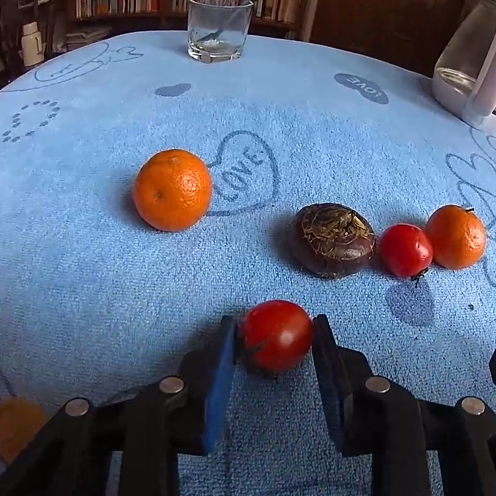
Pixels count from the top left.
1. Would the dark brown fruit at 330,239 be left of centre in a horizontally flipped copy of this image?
yes
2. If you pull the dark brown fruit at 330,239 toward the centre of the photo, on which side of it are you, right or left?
left
